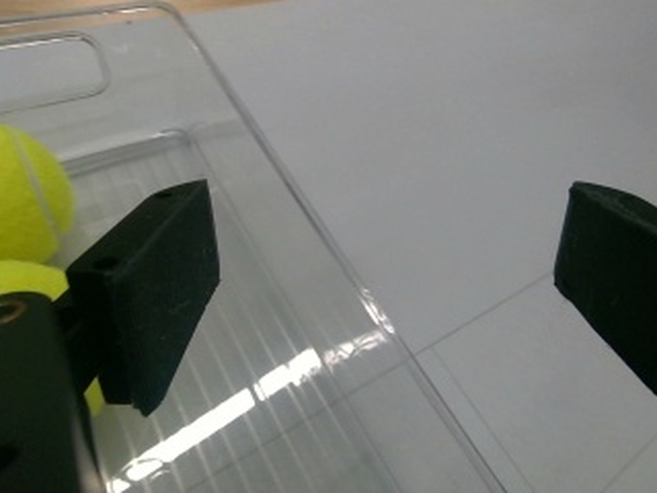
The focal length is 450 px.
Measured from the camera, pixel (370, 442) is 7.3 inches away.
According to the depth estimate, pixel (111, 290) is 2.8 inches from the camera.
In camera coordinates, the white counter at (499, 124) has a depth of 12.6 inches.
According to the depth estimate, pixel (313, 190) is 10.2 inches from the camera.
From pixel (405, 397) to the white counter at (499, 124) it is 8.6 inches.
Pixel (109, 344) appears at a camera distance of 2.9 inches.
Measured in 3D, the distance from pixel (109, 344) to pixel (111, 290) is 0.4 inches.
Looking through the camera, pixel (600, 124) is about 13.4 inches away.
